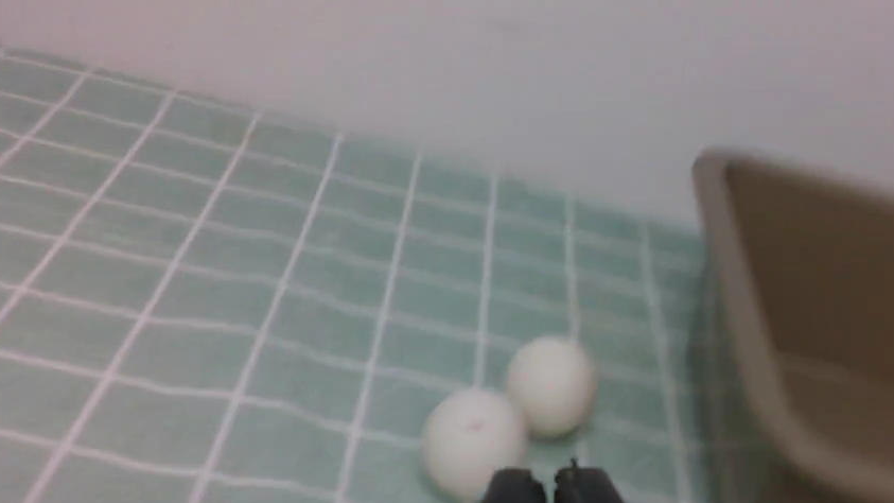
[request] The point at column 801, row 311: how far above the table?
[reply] 30 millimeters.
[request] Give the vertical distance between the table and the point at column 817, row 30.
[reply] 140 millimeters.
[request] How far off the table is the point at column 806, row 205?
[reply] 85 millimeters.
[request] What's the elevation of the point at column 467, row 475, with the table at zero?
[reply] 18 millimeters.
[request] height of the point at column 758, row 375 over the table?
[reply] 88 millimeters.
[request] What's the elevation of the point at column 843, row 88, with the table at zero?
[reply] 114 millimeters.
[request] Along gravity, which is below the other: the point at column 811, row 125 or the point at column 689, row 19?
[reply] The point at column 811, row 125.
